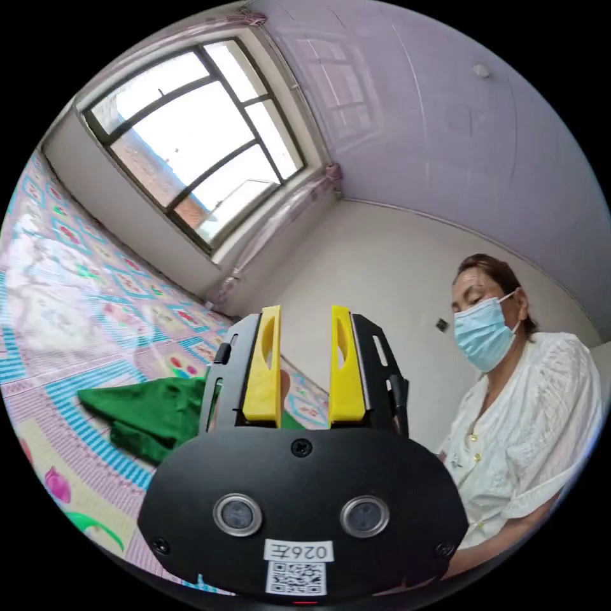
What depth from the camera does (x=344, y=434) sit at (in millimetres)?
49
